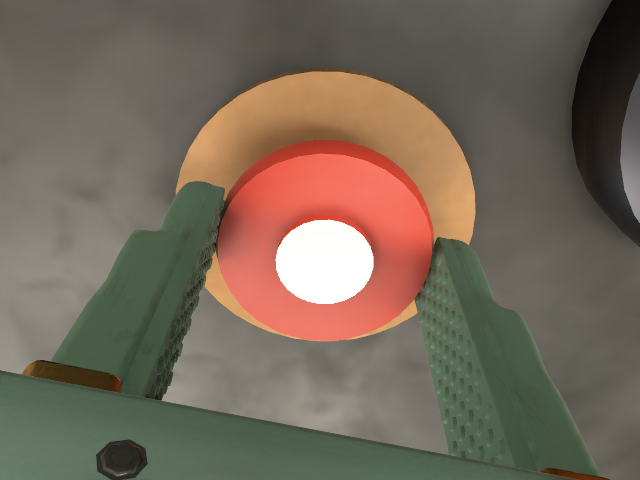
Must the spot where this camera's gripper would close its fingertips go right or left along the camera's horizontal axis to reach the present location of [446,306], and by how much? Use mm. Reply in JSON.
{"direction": "right", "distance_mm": 28}

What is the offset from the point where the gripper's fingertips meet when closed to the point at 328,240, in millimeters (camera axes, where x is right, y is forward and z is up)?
(1, -13, 1)

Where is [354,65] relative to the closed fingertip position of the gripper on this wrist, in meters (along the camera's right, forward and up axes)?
(0.008, 0.004, 0.048)

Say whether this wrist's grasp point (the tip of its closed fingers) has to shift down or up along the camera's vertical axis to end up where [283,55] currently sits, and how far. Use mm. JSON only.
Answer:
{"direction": "up", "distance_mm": 51}

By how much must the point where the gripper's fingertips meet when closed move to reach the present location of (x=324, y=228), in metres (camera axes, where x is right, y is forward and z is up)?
(0.000, -0.015, 0.004)

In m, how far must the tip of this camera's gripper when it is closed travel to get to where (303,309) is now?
0.018

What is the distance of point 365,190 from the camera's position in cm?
13.7

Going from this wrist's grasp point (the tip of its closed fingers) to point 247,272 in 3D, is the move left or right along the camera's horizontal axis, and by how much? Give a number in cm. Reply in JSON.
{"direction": "left", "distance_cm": 2.0}

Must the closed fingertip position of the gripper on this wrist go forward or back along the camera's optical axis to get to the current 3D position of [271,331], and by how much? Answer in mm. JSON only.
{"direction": "forward", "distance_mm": 42}

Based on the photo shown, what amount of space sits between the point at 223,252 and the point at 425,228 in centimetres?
5.1

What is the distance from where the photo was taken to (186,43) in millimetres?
154

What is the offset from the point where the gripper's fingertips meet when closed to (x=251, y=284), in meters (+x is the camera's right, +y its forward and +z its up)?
(-0.019, -0.003, -0.010)

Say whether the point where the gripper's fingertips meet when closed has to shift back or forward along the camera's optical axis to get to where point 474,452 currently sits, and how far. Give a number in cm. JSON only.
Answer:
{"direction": "back", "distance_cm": 5.3}

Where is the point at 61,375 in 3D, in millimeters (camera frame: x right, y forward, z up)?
(-34, 75, -18)

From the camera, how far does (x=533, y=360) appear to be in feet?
0.365

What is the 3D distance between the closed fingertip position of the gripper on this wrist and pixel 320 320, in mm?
20

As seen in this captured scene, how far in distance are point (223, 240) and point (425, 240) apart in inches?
1.97

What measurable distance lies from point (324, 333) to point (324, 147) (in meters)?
0.052

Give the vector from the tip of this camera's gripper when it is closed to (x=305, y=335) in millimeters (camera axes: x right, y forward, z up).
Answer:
(-5, 5, -25)

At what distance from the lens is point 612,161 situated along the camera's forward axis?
0.148 meters
